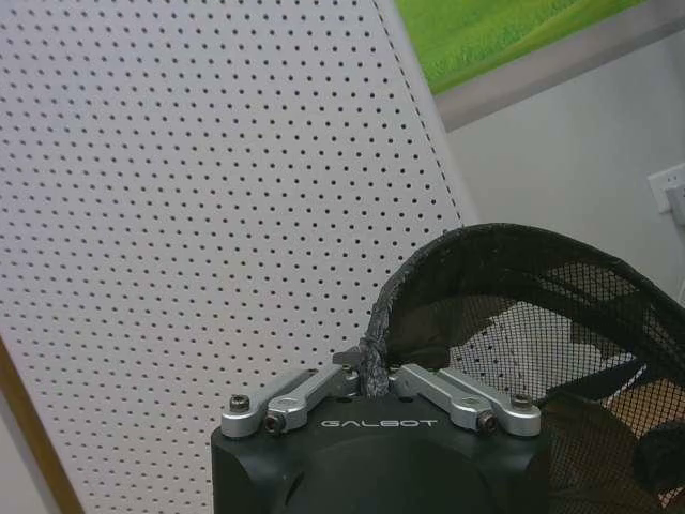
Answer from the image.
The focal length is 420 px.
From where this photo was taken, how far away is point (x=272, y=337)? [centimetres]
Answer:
45.1 cm, roughly.
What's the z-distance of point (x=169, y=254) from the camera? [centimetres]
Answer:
45.0 cm.
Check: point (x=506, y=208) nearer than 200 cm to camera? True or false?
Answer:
True.
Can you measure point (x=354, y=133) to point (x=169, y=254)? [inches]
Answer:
approx 9.2 in
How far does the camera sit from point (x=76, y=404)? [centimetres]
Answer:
Looks like 47.6 cm.
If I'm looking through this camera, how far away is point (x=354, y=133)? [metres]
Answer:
About 0.426 m.
